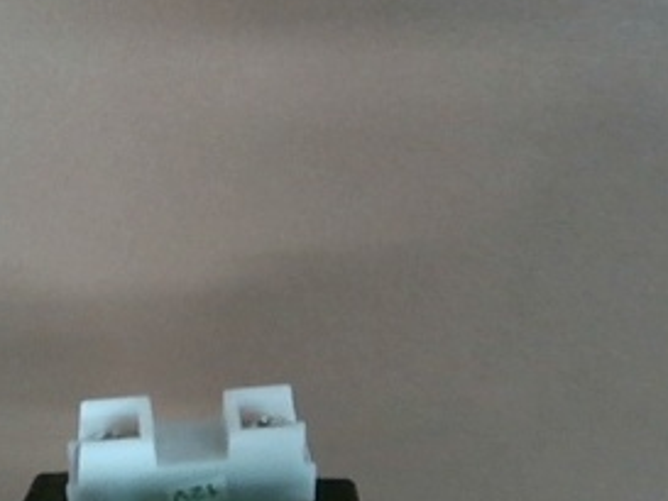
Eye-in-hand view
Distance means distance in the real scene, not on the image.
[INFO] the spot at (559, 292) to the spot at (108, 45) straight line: 12.9 centimetres
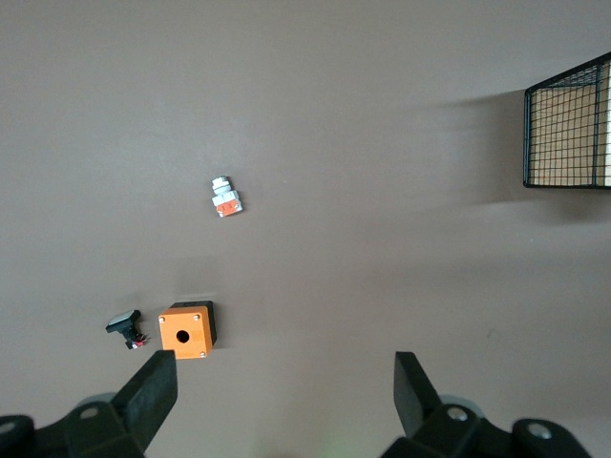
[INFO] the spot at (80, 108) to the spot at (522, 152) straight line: 73.4 centimetres
